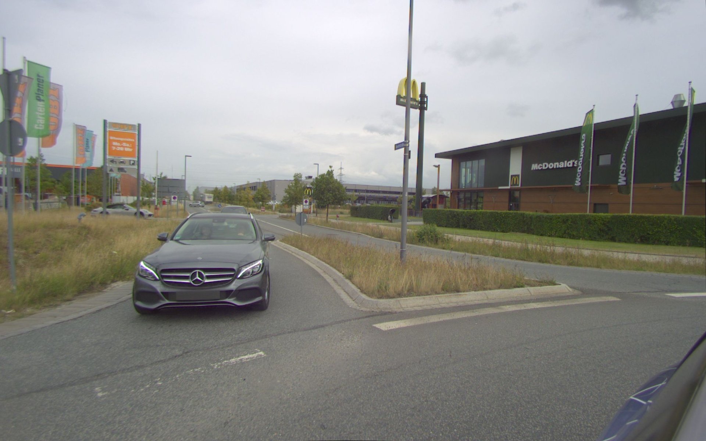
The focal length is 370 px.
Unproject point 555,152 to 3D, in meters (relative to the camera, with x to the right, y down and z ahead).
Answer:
(21.70, -6.42, 38.25)

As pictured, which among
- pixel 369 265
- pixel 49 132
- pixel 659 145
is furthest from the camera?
pixel 659 145

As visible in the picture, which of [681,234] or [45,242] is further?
[681,234]

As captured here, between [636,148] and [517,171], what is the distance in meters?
15.6

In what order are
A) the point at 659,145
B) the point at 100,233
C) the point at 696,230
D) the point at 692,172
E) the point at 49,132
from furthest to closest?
the point at 659,145 → the point at 692,172 → the point at 49,132 → the point at 696,230 → the point at 100,233

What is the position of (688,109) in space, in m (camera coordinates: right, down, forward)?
(24.65, -7.46, 26.45)

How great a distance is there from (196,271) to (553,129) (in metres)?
40.0

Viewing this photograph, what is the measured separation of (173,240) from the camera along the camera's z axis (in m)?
5.81

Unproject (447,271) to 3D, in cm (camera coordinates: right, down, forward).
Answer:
(188, 100, 690)

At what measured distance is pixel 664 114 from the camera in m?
27.8

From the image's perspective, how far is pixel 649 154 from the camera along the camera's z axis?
99.5 feet

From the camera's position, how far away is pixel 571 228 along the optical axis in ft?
70.1

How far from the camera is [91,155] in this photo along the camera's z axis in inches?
1760

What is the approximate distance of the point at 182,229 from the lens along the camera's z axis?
259 inches

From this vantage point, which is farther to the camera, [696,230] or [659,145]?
[659,145]

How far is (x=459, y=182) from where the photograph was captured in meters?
52.5

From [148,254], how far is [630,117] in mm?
36840

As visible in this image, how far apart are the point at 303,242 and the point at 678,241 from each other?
19473 millimetres

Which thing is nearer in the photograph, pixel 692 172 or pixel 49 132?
pixel 49 132

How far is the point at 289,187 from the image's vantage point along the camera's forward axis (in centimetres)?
4437

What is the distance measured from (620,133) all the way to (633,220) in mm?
17105

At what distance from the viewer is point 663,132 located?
29.3 metres

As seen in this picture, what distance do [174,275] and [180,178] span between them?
50.9m
